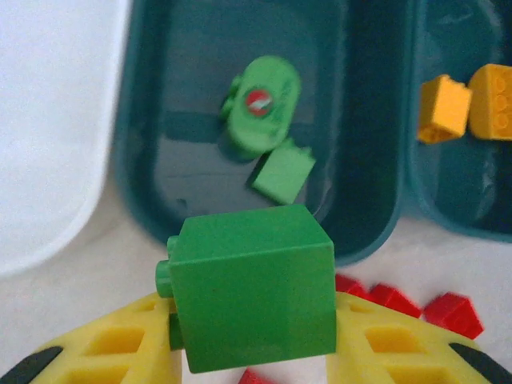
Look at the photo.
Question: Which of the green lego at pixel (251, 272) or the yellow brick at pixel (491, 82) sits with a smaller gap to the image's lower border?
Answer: the green lego

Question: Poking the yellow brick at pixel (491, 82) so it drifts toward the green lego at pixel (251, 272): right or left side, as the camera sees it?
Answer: right

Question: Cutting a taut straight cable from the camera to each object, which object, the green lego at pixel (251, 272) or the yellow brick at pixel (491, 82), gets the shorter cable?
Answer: the green lego

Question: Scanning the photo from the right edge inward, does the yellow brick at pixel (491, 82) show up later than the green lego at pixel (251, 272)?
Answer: no

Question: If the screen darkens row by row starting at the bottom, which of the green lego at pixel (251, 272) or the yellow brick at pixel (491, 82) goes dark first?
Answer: the green lego

